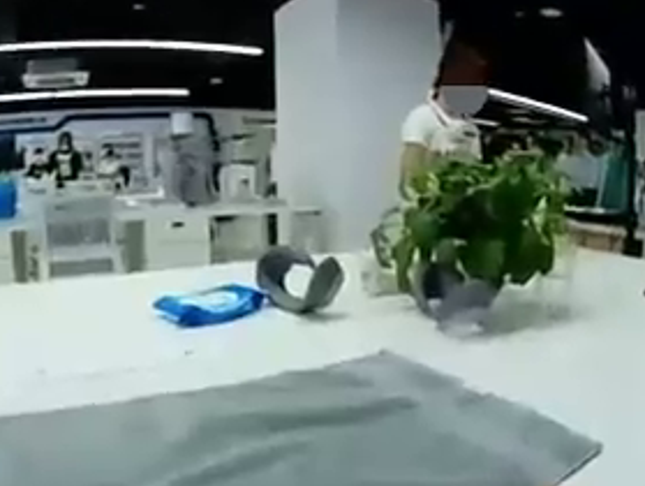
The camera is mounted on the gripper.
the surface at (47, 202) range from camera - 2515mm.
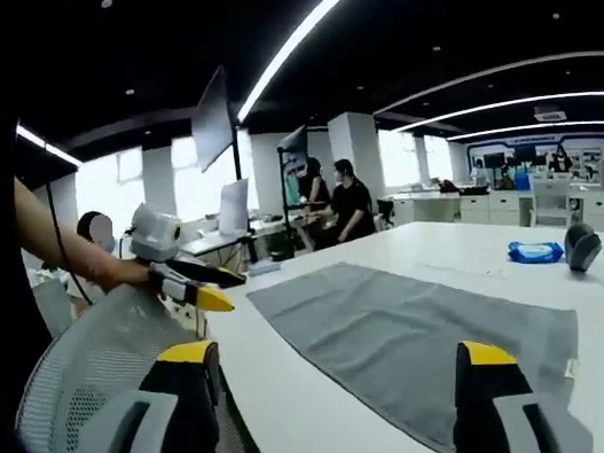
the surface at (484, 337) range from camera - 253mm.
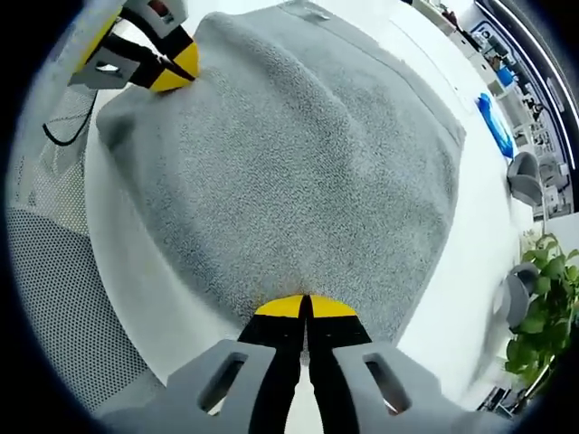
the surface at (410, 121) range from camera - 161mm.
